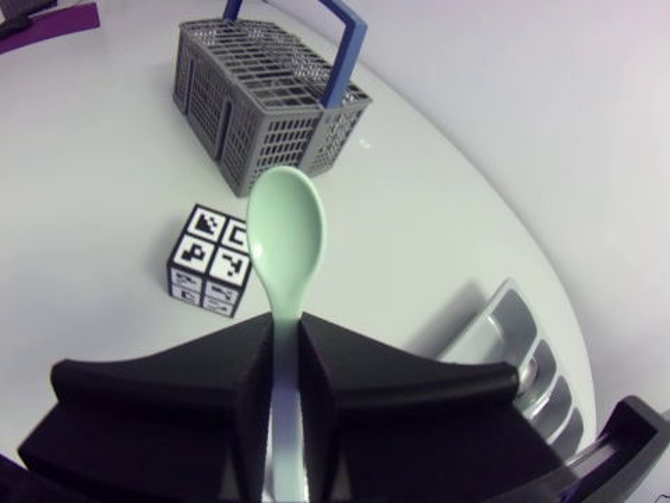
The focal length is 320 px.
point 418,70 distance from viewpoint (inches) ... 24.7
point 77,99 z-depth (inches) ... 11.8
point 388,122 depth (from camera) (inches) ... 22.2
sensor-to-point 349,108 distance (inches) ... 11.9
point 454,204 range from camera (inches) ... 19.9
